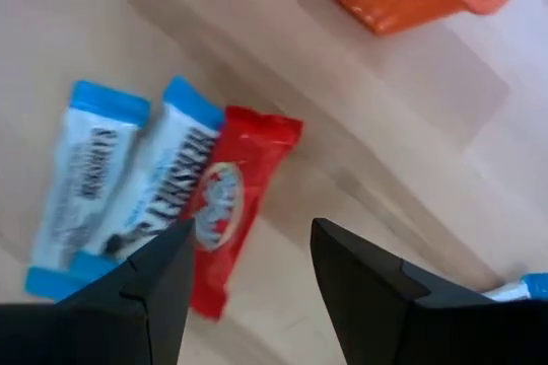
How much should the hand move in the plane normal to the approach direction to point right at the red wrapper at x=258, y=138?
The alignment correction needed for the red wrapper at x=258, y=138 in the gripper's own frame is 1 millimetre to the right and 25 millimetres up.

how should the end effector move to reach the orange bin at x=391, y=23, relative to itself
The move is 60 millimetres to the right, 70 millimetres up and 63 millimetres forward.

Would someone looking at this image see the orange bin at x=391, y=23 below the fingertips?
No.

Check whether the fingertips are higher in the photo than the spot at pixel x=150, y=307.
Yes.

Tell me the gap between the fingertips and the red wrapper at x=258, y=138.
About 44 millimetres from the red wrapper.

